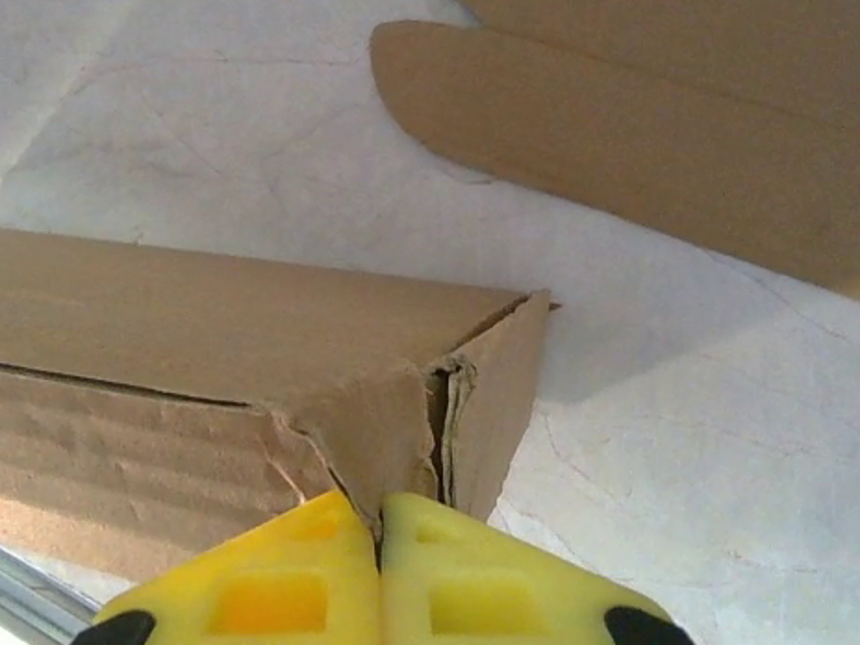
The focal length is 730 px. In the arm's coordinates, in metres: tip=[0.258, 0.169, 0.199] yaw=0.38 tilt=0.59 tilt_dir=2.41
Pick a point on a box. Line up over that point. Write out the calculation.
Box: at (714, 56)
Where the gripper would land: (521, 380)
Offset right in the image ≈ 0.071 m
Offset up in the image ≈ 0.113 m
Image right, in the arm's axes = (cos(yaw), sin(yaw)) = (cos(0.38), sin(0.38)) = (0.929, 0.371)
Image up, in the arm's axes = (-sin(yaw), cos(yaw)) = (-0.371, 0.929)
Move = offset right × image right + offset up × image up = 0.071 × (0.929, 0.371) + 0.113 × (-0.371, 0.929) = (0.024, 0.131) m
Target = tip + move = (0.258, 0.169) + (0.024, 0.131) = (0.282, 0.300) m
Distance to move = √(0.024² + 0.131²) = 0.133 m
Lined up before the move (within 0.02 m)? 0.133 ≥ 0.02, so no
